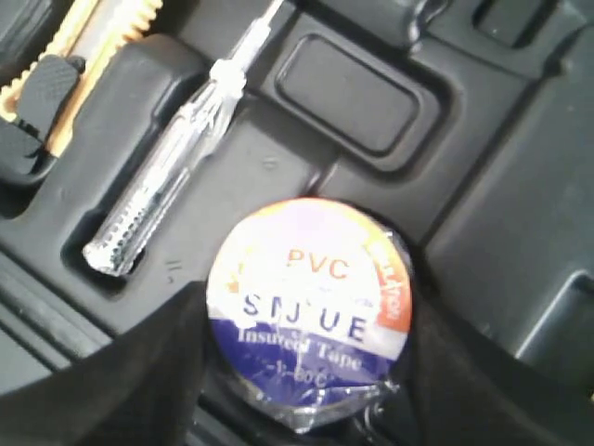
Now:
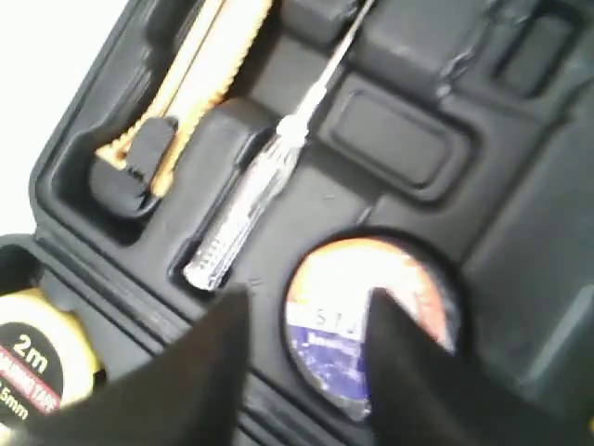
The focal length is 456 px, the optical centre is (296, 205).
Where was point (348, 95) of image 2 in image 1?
[299, 40]
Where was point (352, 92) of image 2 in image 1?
[304, 37]
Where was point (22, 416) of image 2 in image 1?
out of view
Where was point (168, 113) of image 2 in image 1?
[73, 53]
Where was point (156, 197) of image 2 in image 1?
[54, 157]
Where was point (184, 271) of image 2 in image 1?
[83, 252]
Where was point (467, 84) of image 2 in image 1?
[440, 29]
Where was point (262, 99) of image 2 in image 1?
[192, 41]
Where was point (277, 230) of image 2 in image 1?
[204, 201]
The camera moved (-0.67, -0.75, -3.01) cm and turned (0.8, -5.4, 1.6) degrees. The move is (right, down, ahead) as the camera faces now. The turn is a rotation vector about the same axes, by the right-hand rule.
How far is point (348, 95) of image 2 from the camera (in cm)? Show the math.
Match in image 1: (299, 40)
Lens distortion: small
Corrected for the turn = (299, 40) rotated by (-0.8, 5.4, -1.6) degrees = (337, 46)
Disparity in y = 46 - 95 = -49 px
Pixels from centre = 46 - 205 = -159 px
Depth = (focal length × move down - pixels from centre × move ahead) / disparity = (456 × (-0.75) - (-159) × (-3.01)) / (-49) = (-342 - 478.59) / (-49) = -820.59 / (-49) = 16.7 cm
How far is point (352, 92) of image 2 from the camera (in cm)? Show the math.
Match in image 1: (304, 37)
Lens distortion: small
Corrected for the turn = (304, 37) rotated by (-0.8, 5.4, -1.6) degrees = (342, 43)
Disparity in y = 43 - 92 = -49 px
Pixels from centre = 43 - 205 = -162 px
Depth = (focal length × move down - pixels from centre × move ahead) / disparity = (456 × (-0.75) - (-162) × (-3.01)) / (-49) = (-342 - 487.62) / (-49) = -829.62 / (-49) = 16.9 cm
